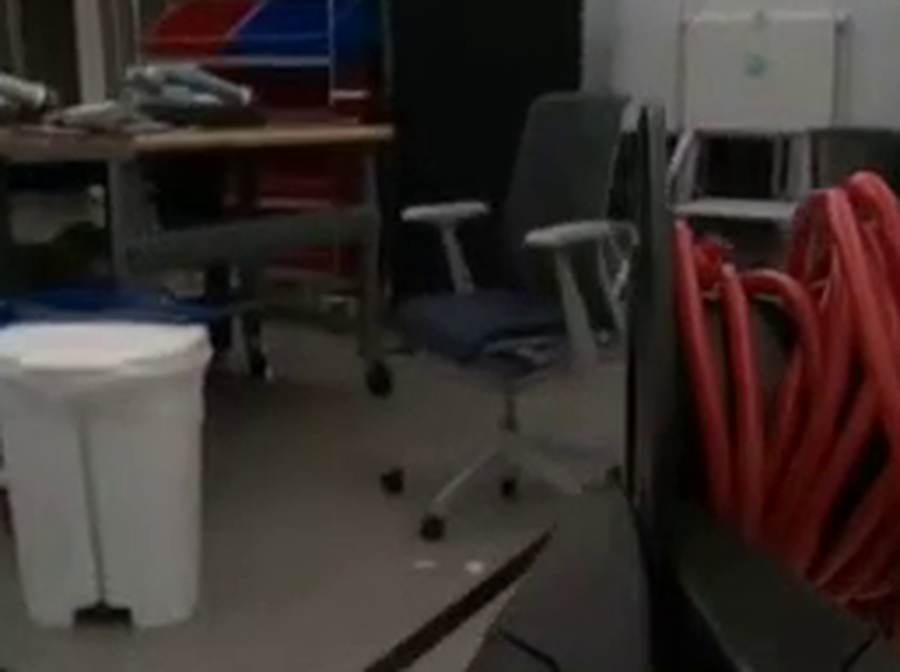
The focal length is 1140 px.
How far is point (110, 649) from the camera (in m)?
2.304
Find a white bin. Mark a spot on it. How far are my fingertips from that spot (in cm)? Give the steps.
Where the fingertips would meet: at (665, 551), depth ≈ 11.0 cm
White bin: at (99, 379), depth ≈ 223.4 cm
Ahead = object depth - fingertip depth = 223.4 - 11.0 = 212.4 cm
Right of the fingertips ≈ -92.0 cm
Down from the fingertips ≈ 3.4 cm
Distance = √(ahead² + right² + down²) = √(212.4² + (-92.0)² + 3.4²) = 231.5 cm
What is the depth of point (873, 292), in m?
0.120
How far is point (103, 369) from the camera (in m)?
2.228
